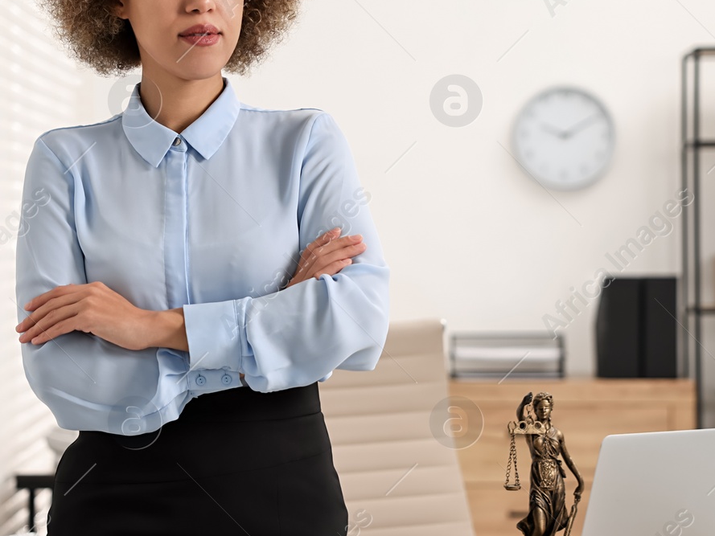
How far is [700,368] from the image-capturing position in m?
3.87

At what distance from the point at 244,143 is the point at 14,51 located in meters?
1.75

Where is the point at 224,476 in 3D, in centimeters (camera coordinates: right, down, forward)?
(-16, 25, 130)

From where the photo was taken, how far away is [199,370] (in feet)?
4.27

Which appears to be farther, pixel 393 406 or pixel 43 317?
pixel 393 406

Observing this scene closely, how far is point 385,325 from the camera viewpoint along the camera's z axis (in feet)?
4.62

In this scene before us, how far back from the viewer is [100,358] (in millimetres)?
1307

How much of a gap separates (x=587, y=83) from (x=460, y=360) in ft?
3.65

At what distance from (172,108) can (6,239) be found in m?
1.49

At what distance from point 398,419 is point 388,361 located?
13cm

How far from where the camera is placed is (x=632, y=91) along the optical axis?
393 centimetres

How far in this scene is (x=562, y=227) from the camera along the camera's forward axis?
3915 millimetres

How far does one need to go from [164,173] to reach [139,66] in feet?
1.00

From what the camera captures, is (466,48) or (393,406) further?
(466,48)

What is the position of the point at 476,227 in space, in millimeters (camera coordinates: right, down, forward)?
(418, -142, 3896)

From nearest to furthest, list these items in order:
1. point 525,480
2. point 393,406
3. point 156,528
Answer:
point 156,528
point 393,406
point 525,480

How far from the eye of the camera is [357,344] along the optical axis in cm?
134

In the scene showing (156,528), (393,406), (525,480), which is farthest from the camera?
(525,480)

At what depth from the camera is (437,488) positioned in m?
2.47

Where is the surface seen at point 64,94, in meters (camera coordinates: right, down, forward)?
(-0.96, -0.57, 3.54)

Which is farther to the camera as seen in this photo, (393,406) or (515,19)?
(515,19)

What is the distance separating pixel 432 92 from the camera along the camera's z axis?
3881mm

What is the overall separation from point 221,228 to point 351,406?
121 cm
